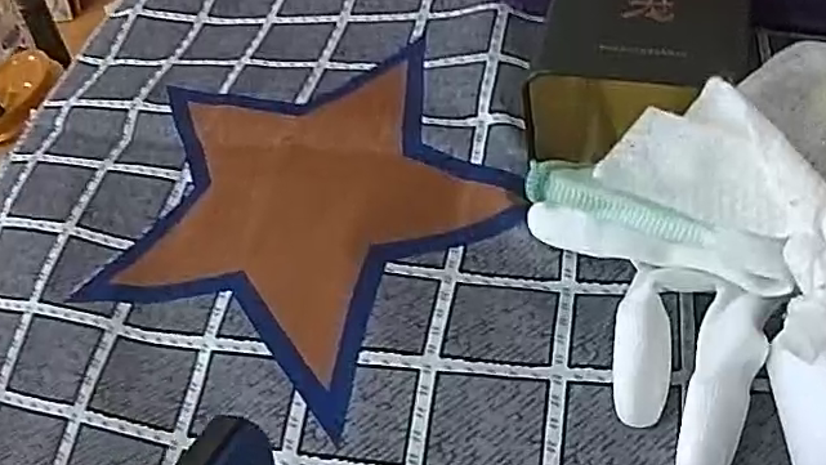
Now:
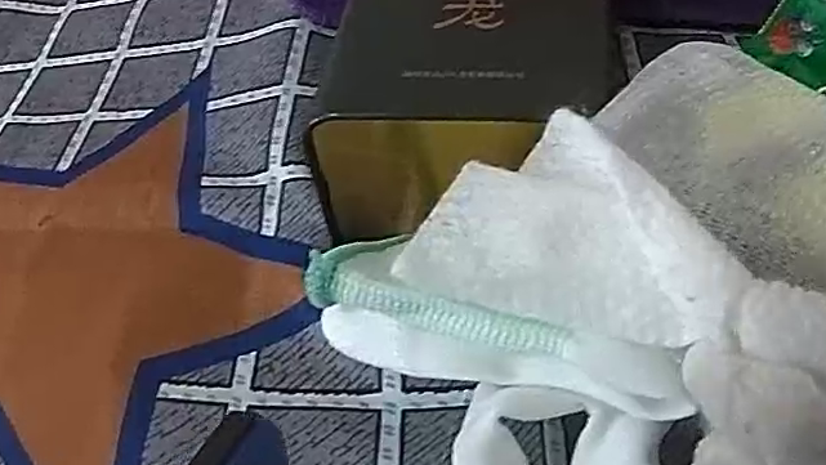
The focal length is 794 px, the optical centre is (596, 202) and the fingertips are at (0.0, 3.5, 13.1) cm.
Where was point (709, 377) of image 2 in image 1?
[800, 255]
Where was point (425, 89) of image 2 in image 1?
[615, 59]
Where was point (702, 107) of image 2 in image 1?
[810, 87]
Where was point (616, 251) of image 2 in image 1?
[746, 171]
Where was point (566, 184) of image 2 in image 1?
[714, 127]
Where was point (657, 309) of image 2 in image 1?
[770, 211]
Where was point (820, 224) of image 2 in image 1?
out of view
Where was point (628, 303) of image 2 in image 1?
[751, 206]
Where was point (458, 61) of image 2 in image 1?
[639, 41]
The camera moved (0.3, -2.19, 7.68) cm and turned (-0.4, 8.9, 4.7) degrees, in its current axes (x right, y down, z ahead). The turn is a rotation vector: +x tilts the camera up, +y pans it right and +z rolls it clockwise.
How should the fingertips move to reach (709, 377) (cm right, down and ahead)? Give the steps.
Same point in image 1: (800, 255)
Lens distortion: small
Corrected for the turn = (800, 255) rotated by (0.4, -8.9, -4.7) degrees = (676, 237)
Disparity in y = 237 - 377 = -140 px
Pixels from centre = 237 - 202 = 35 px
Depth = (focal length * move down - pixels from centre * move ahead) / disparity = (794 * (-2.19) - 35 * 7.68) / (-140) = (-1738.86 - 268.8) / (-140) = -2007.66 / (-140) = 14.3 cm
Right of the camera = (x - centre x) * depth / focal length = (709 - 596) * 14.3 / 794 = 2.0 cm
Down from the camera = (y - centre y) * depth / focal length = (377 - 202) * 14.3 / 794 = 3.2 cm
From the fingertips = (right, down, depth) - fingertips = (2.0, 3.2, 14.3) - (0.0, 3.5, 13.1) = (2.0, -0.3, 1.2) cm
Would the fingertips close on that exact spot? maybe
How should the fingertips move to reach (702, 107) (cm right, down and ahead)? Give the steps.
Same point in image 1: (810, 87)
Lens distortion: too large to triangulate
Depth ~ 19.2 cm
Right of the camera = (x - centre x) * depth / focal length = (702 - 596) * 19.2 / 794 = 2.6 cm
Down from the camera = (y - centre y) * depth / focal length = (107 - 202) * 19.2 / 794 = -2.3 cm
From the fingertips = (right, down, depth) - fingertips = (2.6, -2.3, 19.2) - (0.0, 3.5, 13.1) = (2.6, -5.8, 6.1) cm
Would the fingertips close on that exact spot? no
